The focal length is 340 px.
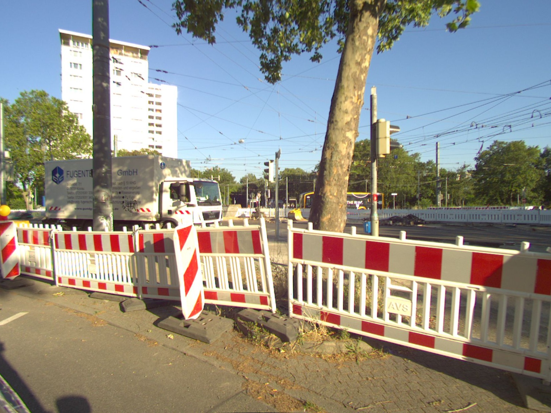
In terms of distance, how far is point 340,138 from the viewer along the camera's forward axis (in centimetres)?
407

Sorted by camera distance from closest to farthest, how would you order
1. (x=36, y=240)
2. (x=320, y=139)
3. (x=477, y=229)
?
1. (x=320, y=139)
2. (x=36, y=240)
3. (x=477, y=229)

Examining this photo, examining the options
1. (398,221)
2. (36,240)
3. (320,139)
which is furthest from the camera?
(398,221)

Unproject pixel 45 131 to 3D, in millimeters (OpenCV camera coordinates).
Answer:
(-33876, -10749, 49213)

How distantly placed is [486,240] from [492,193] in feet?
219

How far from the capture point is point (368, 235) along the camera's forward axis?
1776 cm

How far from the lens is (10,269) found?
629cm

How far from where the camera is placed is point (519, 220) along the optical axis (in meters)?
24.7

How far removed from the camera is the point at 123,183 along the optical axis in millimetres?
13602

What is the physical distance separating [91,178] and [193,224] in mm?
5174

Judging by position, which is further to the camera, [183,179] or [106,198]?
[183,179]

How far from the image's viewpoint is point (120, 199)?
13.6 metres

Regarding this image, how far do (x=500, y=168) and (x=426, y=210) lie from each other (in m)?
15.4

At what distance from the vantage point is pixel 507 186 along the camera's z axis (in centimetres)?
6246

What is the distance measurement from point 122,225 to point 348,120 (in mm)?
12933

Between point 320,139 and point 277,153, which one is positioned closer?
point 320,139

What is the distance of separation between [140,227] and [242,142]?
1147 inches

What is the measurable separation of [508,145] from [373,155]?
80.3ft

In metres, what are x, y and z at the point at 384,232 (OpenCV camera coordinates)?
(5.97, 1.39, 19.03)

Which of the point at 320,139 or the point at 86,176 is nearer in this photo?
the point at 320,139

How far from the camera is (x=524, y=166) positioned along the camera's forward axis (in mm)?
63546

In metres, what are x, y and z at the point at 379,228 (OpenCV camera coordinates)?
(6.63, 1.39, 22.31)

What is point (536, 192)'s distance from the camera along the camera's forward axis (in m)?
77.3
